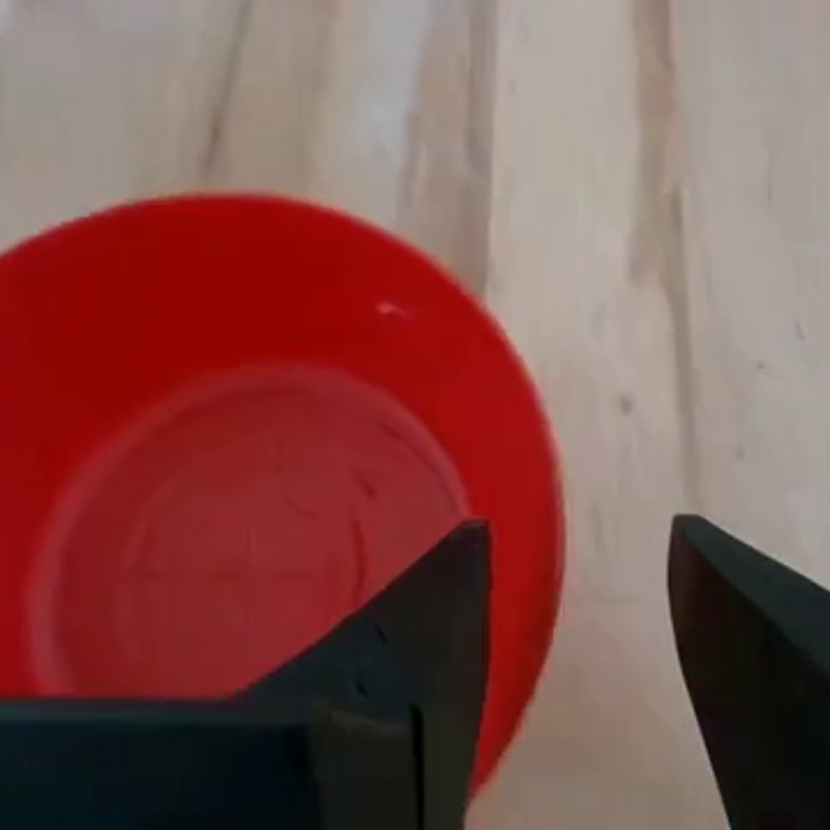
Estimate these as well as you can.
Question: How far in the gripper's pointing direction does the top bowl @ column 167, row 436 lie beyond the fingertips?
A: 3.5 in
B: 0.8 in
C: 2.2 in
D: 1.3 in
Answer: C: 2.2 in

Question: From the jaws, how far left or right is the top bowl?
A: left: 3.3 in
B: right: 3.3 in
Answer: A: left: 3.3 in

